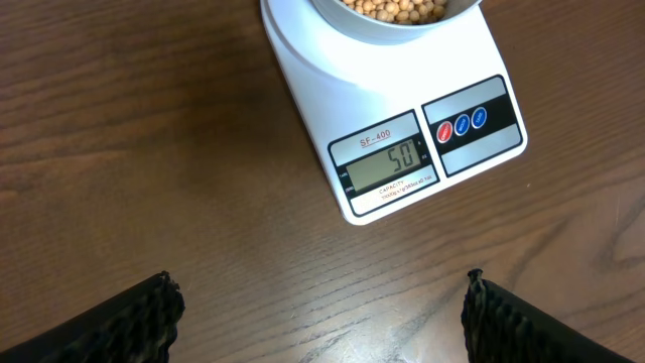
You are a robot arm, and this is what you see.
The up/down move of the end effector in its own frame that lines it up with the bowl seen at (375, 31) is 68 millimetres up.
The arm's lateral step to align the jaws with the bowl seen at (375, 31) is 27 millimetres right.
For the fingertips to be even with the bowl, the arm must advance 119 millimetres.
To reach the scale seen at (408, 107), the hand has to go right.
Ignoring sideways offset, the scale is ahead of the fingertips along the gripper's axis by 157 millimetres.
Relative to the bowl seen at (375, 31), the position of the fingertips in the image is lower.
